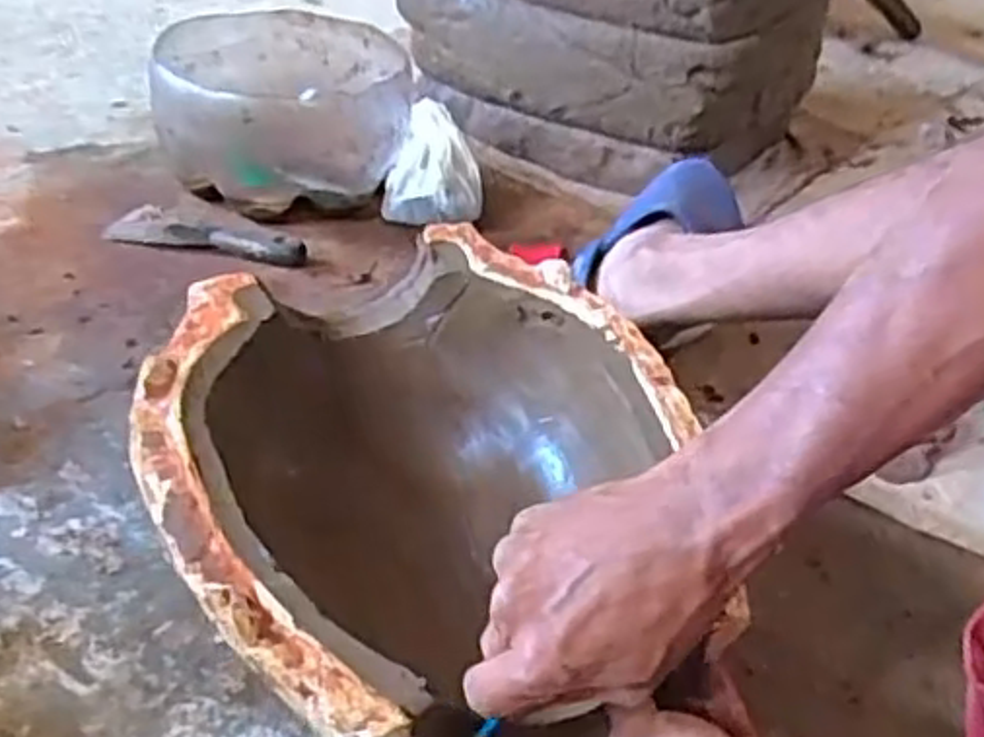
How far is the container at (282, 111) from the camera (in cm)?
107.9
